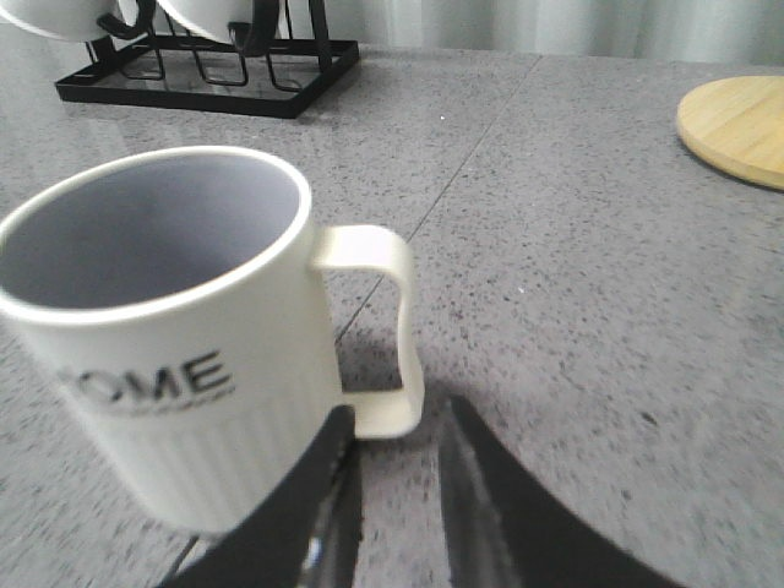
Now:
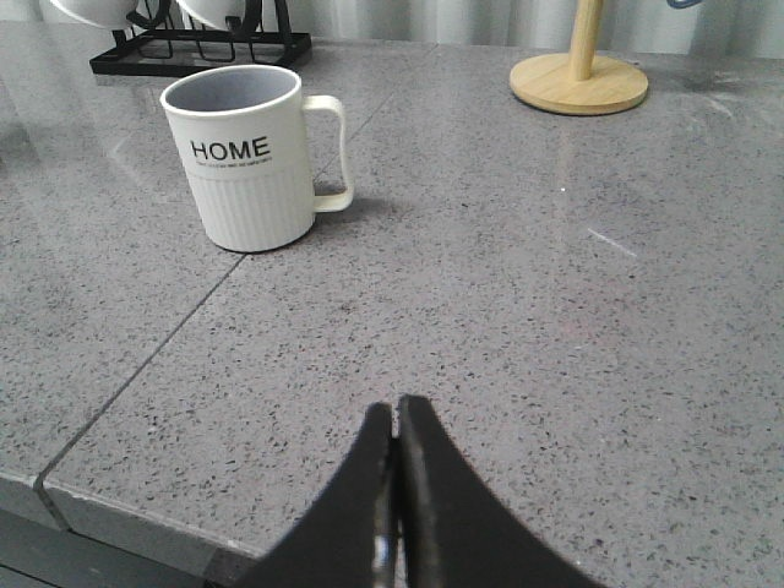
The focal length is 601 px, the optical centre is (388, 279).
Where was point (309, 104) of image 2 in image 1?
[330, 253]
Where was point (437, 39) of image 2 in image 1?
[538, 48]
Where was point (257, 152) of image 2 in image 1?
[198, 385]
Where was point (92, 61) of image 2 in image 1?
[58, 84]
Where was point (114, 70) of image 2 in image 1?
[87, 97]
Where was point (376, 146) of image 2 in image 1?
[458, 249]
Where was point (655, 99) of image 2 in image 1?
out of view
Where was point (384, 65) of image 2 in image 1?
[464, 91]
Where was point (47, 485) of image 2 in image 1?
out of view
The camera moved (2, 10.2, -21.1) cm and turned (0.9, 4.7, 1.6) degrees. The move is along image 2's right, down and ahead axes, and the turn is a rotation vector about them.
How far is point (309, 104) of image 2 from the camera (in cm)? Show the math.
In image 1: (330, 253)
Lens distortion: small
Without the rotation = (330, 253) rotated by (-0.9, -4.7, -1.6) degrees = (279, 265)
Disparity in y = 265 - 104 = 161 px
Pixels from centre = 265 - 279 = -14 px
Depth = (focal length · move down - pixels from centre · move ahead) / disparity = (601 · 10.2 - (-14) · (-21.1)) / 161 = (6130.2 - 295.4) / 161 = 5834.8 / 161 = 36.2 cm
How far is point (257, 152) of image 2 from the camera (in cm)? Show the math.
In image 1: (198, 385)
Lens distortion: small
Without the rotation = (198, 385) rotated by (-0.9, -4.7, -1.6) degrees = (145, 404)
Disparity in y = 404 - 152 = 252 px
Pixels from centre = 404 - 279 = 125 px
Depth = (focal length · move down - pixels from centre · move ahead) / disparity = (601 · 10.2 - 125 · (-21.1)) / 252 = (6130.2 - (-2637.5)) / 252 = 8767.7 / 252 = 34.8 cm
